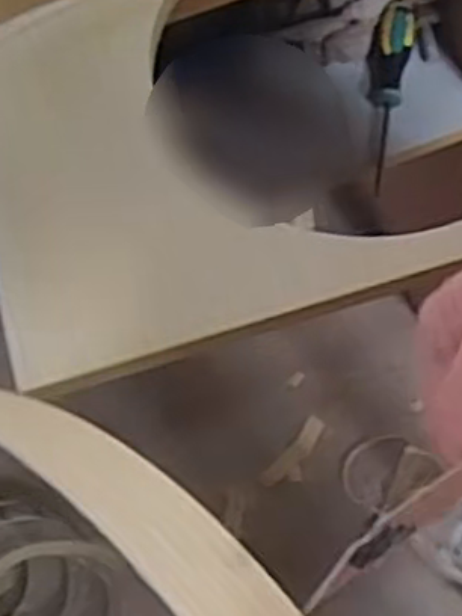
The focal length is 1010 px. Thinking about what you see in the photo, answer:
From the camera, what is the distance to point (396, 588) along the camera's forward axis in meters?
1.309

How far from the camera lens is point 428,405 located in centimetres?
138.5

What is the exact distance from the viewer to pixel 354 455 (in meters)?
1.377

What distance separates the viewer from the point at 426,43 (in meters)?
0.989

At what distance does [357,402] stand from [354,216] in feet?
1.450

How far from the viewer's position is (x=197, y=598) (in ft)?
0.703

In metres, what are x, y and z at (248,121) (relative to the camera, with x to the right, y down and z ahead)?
(0.017, -0.190, 1.015)

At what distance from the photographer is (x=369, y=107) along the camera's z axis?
987 mm

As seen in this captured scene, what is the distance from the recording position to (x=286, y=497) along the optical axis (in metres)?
1.368

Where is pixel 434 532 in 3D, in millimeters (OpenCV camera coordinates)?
(254, 280, 1316)

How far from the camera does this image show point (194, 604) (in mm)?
213

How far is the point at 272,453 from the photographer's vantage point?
1.382m

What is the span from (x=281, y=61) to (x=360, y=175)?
0.137 metres

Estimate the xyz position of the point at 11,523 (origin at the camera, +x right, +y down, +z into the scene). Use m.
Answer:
(-0.289, 0.280, 1.336)
